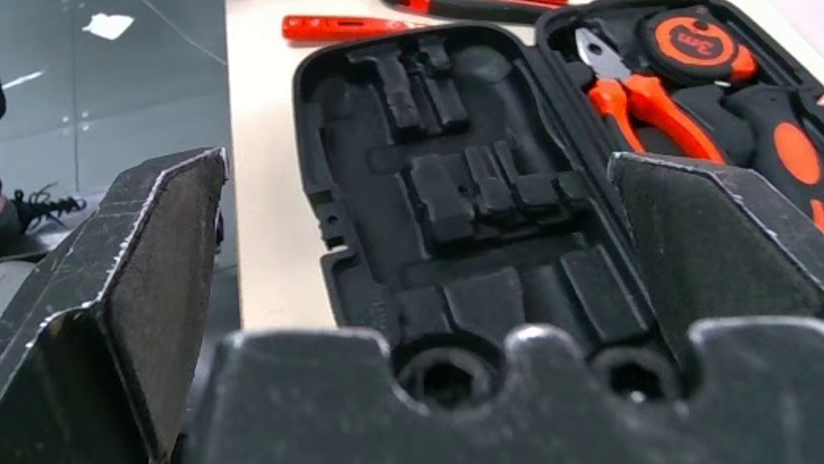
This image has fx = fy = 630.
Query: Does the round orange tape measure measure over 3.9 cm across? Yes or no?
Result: yes
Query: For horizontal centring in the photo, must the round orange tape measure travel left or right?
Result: left
